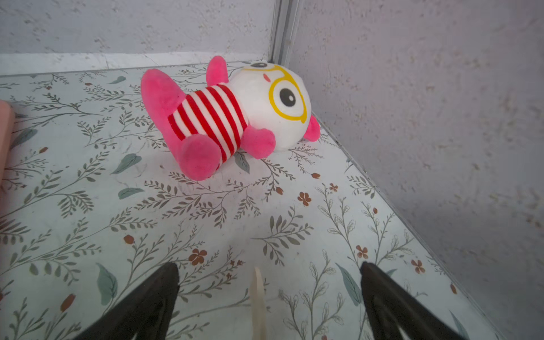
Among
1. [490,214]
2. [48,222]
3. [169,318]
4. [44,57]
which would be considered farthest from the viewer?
[44,57]

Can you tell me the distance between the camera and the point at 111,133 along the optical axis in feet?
0.789

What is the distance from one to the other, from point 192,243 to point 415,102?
0.314m

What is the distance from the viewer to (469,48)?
0.198 m

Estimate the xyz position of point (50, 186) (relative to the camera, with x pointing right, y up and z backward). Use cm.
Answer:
(-21.8, -2.0, -18.8)

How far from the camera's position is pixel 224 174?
0.763ft

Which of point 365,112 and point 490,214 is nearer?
point 490,214

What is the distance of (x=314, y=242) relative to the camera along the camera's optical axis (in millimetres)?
201

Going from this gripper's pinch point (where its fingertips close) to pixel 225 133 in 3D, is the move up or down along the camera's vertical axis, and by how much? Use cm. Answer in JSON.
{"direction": "up", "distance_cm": 8.2}

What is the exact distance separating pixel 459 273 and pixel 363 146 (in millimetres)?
203

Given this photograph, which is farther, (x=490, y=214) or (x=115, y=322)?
(x=490, y=214)

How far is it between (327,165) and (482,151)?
6.43 inches

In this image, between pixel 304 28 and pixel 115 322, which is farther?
pixel 304 28

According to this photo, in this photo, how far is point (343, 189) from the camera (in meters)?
0.250

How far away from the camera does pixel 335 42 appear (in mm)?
342

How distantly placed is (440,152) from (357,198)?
0.383 feet

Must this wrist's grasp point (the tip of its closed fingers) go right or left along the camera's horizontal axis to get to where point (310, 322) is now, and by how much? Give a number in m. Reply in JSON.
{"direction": "right", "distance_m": 0.034}

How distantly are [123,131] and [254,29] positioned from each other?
33.6 centimetres

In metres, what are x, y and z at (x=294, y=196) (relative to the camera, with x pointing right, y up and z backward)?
(0.030, -0.036, -0.230)

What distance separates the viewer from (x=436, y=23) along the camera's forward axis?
21.6 centimetres

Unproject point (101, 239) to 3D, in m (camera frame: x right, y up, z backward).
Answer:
(-0.151, -0.062, -0.169)

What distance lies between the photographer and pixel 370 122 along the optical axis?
0.318 metres

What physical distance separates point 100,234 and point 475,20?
40.8cm

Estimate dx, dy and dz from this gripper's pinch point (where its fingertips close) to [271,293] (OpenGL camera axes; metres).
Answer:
(0.002, -0.055, -0.073)

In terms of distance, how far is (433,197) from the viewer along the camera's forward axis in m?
0.256

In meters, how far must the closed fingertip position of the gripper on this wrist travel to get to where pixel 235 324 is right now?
0.092

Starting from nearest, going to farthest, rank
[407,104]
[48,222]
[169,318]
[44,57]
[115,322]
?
[115,322] → [169,318] → [48,222] → [407,104] → [44,57]
